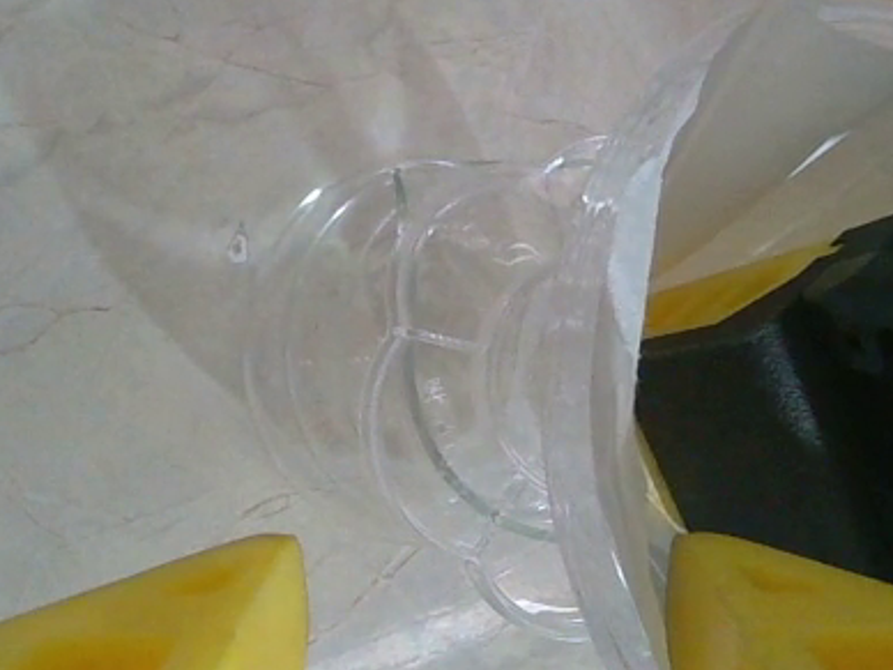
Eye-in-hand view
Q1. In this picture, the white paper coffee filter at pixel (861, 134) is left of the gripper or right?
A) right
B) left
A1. A) right

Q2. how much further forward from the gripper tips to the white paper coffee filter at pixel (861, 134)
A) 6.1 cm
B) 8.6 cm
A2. B) 8.6 cm

